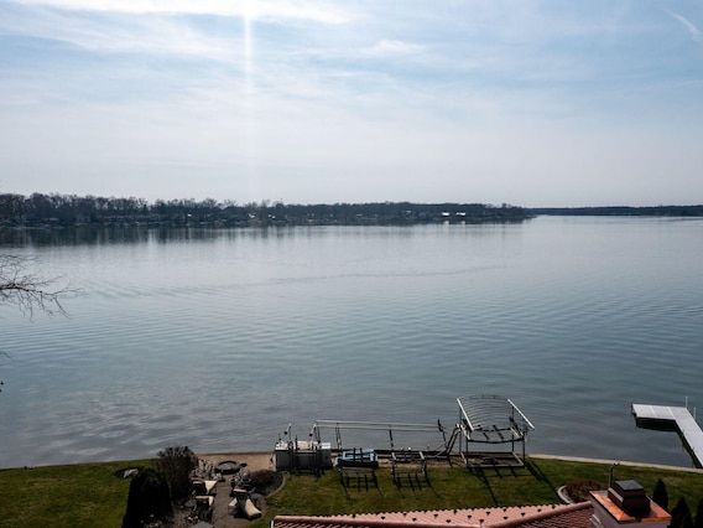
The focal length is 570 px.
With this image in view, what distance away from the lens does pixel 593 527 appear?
14.1 metres

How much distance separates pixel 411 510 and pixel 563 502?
6787 millimetres

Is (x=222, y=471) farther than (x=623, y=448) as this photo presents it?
No

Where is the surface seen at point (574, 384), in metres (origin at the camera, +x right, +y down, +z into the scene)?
(17.89, 9.67, 44.94)

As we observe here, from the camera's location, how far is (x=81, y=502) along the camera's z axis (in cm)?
2599

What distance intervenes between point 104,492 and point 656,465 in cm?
2909

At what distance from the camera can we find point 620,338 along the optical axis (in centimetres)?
5704

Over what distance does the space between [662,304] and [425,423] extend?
49905mm

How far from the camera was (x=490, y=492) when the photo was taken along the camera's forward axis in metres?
25.8

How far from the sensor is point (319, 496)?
25.7 m

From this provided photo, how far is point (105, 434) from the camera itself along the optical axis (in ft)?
125

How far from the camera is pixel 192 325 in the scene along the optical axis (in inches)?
2678

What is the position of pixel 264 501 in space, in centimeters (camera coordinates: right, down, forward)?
(-387, 1055, 2534)

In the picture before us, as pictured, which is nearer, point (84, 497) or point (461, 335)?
point (84, 497)

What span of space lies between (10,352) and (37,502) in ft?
123

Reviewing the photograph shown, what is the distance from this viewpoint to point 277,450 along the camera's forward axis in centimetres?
2887

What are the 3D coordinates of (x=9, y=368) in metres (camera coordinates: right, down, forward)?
(-31.19, 9.55, 52.59)

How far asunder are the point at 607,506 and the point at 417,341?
43885mm

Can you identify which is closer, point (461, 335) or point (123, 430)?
point (123, 430)

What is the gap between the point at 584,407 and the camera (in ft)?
134

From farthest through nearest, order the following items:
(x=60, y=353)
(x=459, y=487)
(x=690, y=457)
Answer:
(x=60, y=353) → (x=690, y=457) → (x=459, y=487)

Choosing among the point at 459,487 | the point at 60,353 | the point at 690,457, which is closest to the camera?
the point at 459,487

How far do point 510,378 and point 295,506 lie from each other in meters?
26.5
